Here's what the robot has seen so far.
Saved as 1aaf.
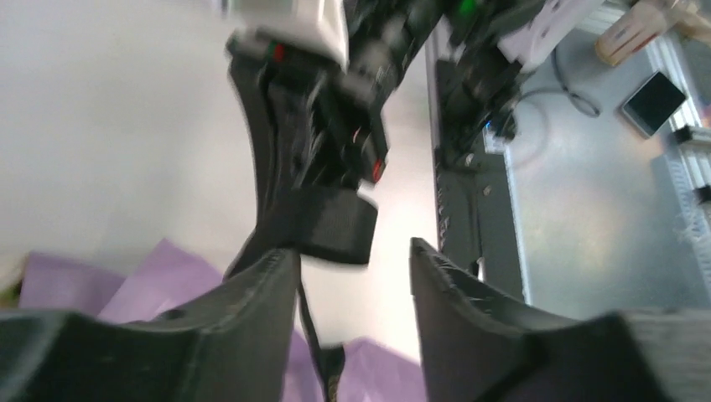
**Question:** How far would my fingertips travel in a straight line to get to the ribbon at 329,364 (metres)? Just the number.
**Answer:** 0.260

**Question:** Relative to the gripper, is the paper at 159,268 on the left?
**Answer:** yes

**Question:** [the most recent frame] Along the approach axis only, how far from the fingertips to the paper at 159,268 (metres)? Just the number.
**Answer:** 0.079

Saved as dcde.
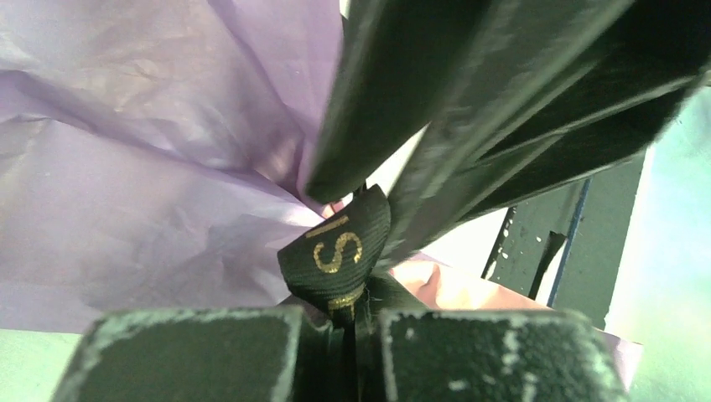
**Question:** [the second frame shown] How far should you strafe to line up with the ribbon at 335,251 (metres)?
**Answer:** left by 0.003

